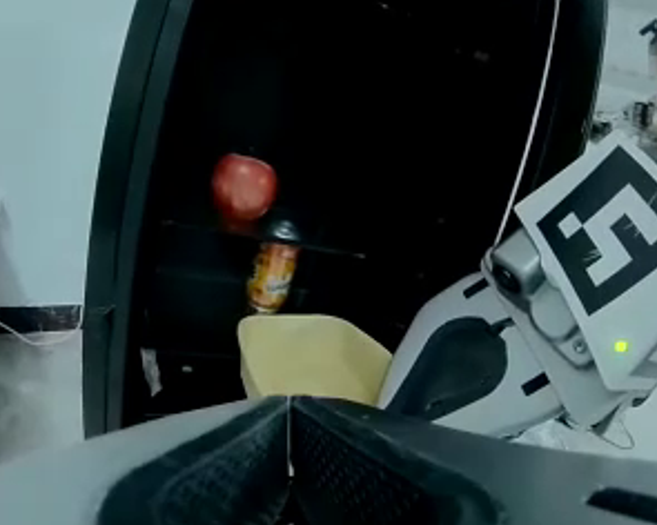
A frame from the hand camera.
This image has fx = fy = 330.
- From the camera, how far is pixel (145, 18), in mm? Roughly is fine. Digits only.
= 153
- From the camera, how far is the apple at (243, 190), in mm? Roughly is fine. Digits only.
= 344
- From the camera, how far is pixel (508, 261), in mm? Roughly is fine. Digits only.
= 161
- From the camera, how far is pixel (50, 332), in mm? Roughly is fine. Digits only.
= 796
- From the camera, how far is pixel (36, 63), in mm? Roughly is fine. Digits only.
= 510
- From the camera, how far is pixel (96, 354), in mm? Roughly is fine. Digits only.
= 216
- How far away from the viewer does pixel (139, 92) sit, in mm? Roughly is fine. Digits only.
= 168
